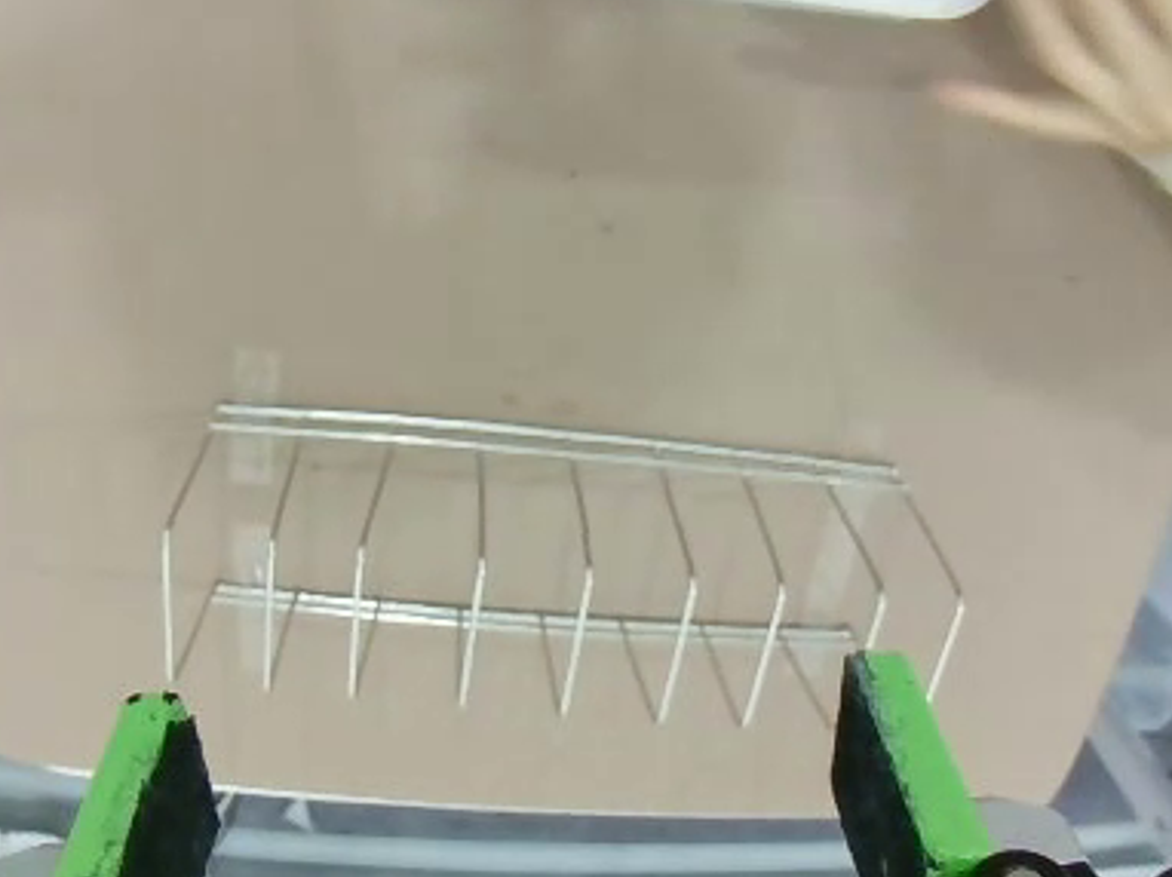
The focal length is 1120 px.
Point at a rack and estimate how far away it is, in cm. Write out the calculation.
Position in the image: (578, 559)
Endpoints: (163, 541), (964, 604)
Size in pixels = sqrt((964 - 163)^2 + (604 - 541)^2) = 803 px
True size: about 38.2 cm
Depth = focal length * true size / size in pixels = 1120 * 38.2 / 803 = 53.3 cm
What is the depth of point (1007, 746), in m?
0.561
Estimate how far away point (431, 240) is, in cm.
43.5
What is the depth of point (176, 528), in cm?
48.0
